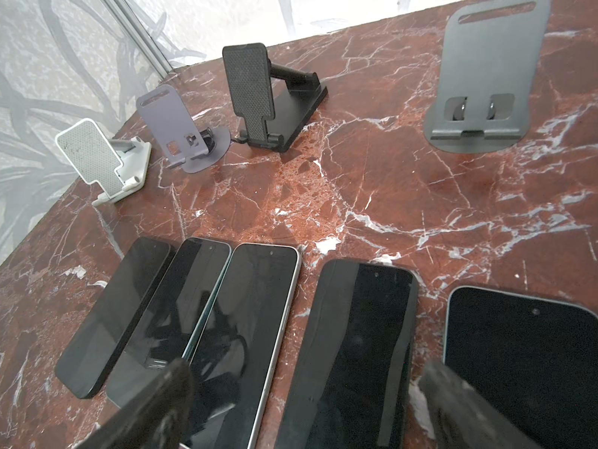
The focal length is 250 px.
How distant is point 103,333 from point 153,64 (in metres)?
0.659

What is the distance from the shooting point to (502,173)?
0.197 m

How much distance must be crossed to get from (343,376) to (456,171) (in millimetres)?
178

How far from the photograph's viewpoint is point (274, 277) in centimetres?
21.6

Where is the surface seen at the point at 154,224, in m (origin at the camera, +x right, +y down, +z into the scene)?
(-0.187, 0.000, 0.331)

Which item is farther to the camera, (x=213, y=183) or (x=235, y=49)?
(x=213, y=183)

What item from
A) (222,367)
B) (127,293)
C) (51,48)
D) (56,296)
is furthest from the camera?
(51,48)

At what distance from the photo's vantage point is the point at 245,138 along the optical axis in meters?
0.324

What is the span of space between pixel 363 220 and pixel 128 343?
0.245 m

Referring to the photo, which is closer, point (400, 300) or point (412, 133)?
point (400, 300)

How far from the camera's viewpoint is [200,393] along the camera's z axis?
0.626ft

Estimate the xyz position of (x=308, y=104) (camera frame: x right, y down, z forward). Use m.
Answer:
(0.012, -0.146, 0.331)

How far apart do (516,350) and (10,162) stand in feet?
2.507

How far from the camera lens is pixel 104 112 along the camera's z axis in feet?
1.961

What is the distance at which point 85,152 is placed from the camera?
1.168ft

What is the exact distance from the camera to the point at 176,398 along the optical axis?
0.277 ft

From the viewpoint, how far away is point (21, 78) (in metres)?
0.481

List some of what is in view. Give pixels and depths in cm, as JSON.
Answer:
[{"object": "grey stand", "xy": [489, 77], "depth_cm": 17.9}, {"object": "phones", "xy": [361, 311], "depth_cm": 17.7}]
